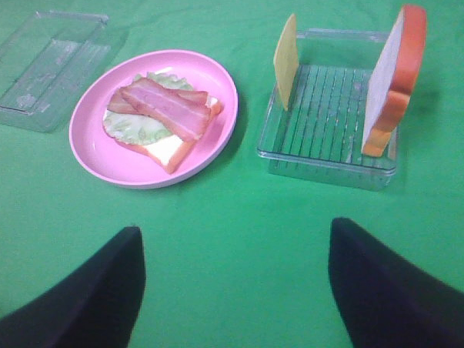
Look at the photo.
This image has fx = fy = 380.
How far ahead of your fingertips is the yellow cheese slice at (x=285, y=61), counting only the way the gripper faces? 35.2 cm.
quick check: the yellow cheese slice at (x=285, y=61) left or right of the tool tip Right.
How far is the bacon at (x=185, y=116) laterally from where the fingertips are? 4.5 cm left.
By how much should the gripper move forward to bring its tips level with the bacon at (x=185, y=116)? 32.7 cm.
wrist cam: the yellow cheese slice at (x=285, y=61) above or below the jaws' center line, how far 0.8 cm up.
distance left right from fingers to the plate at (x=123, y=167)? 11.8 cm left.
Robot, how far forward along the tool axis is the plate at (x=123, y=167) from your fingertips? 31.3 cm.
